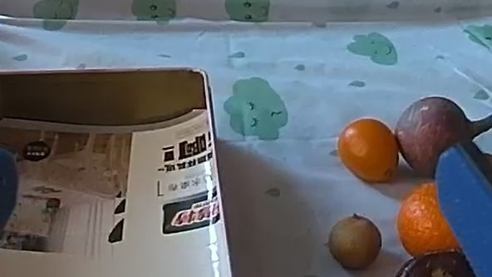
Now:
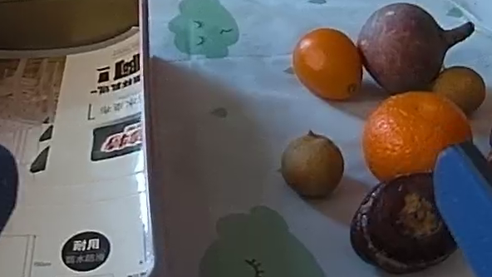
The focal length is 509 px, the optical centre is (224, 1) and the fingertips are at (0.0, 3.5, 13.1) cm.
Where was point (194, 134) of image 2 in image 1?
[252, 211]
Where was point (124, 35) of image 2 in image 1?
[185, 116]
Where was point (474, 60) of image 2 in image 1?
out of view
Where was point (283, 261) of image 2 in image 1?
out of view
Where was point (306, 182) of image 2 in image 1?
[349, 257]
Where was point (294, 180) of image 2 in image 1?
[339, 255]
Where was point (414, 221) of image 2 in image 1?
out of view
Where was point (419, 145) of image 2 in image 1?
[446, 227]
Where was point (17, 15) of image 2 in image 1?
[86, 93]
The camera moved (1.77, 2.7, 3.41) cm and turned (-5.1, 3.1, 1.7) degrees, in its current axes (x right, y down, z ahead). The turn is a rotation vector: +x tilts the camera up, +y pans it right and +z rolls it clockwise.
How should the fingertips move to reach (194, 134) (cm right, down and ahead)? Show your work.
Same point in image 1: (252, 211)
Lens distortion: too large to triangulate
Depth by eye ≈ 23.1 cm
Right of the camera ≈ -1.4 cm
Down from the camera ≈ 6.2 cm
From the fingertips = (right, down, depth) - fingertips = (-1.4, 6.2, 23.1) - (0.0, 3.5, 13.1) = (-1.4, 2.7, 10.0) cm
Would the fingertips close on that exact spot? no
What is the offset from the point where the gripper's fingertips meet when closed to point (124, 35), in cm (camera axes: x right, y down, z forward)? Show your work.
Same point in image 1: (185, 116)
Lens distortion: small
With the camera's turn undone = (185, 116) rotated by (5.1, -3.1, -1.7) degrees = (161, 71)
Disparity in x = 161 - 124 = 37 px
Pixels from centre = 161 - 224 = -63 px
Depth = (focal length * move right - pixels from centre * move ahead) / disparity = (509 * 1.77 - (-63) * 3.41) / 37 = (900.93 - (-214.83)) / 37 = 1115.76 / 37 = 30.2 cm
Right of the camera = (x - centre x) * depth / focal length = (124 - 224) * 30.2 / 509 = -5.9 cm
Down from the camera = (y - centre y) * depth / focal length = (35 - 1) * 30.2 / 509 = 2.0 cm
From the fingertips = (right, down, depth) - fingertips = (-5.9, 2.0, 30.2) - (0.0, 3.5, 13.1) = (-5.9, -1.5, 17.1) cm
Would the fingertips close on that exact spot? no
